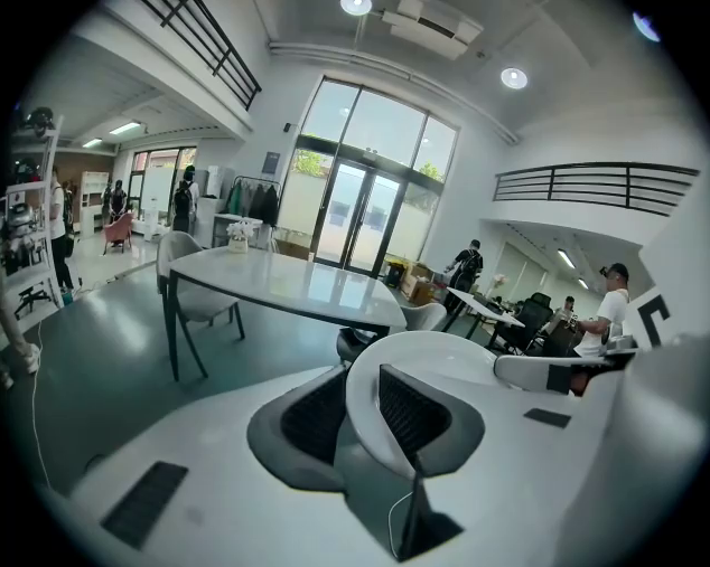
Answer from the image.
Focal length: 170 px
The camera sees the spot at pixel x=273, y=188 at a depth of 2.8 metres.
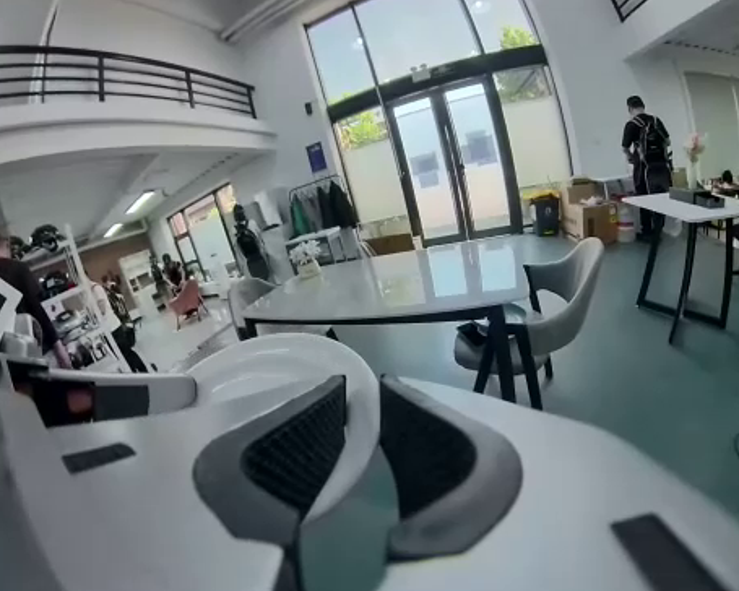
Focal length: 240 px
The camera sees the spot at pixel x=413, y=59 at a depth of 2.6 metres.
